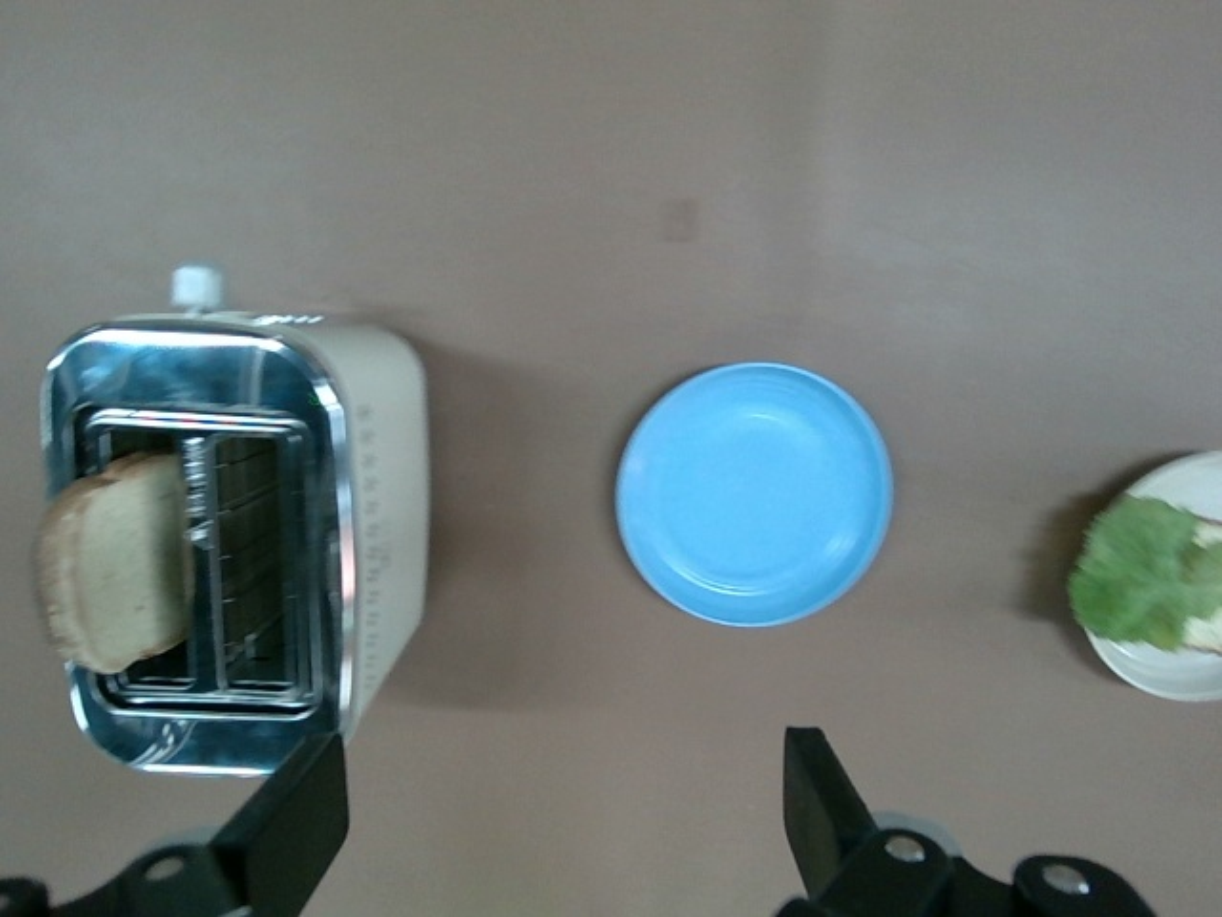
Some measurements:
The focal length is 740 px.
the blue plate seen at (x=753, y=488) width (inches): 8
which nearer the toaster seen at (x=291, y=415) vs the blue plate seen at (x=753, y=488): toaster
